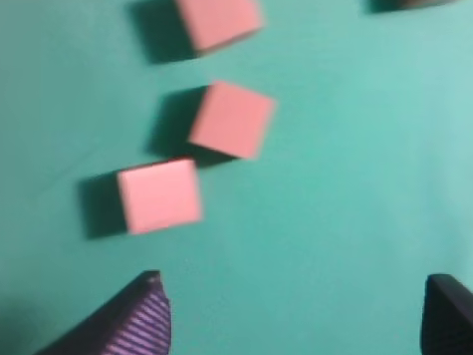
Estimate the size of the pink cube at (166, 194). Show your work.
True span ≈ 3.4 cm
Endpoints: (123, 203), (197, 188)
Apparent span = √((197 − 123)² + (203 − 188)²) = 76 px
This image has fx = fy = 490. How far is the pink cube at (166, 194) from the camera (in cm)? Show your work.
Distance = focal length × true span / apparent span = 490 × 3.4 / 76 = 21.9 cm
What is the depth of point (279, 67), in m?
0.26
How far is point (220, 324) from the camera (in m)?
0.27
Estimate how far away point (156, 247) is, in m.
0.26
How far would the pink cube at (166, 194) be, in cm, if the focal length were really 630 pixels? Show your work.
Distance = focal length × true span / apparent span = 630 × 3.4 / 76 = 28.2 cm
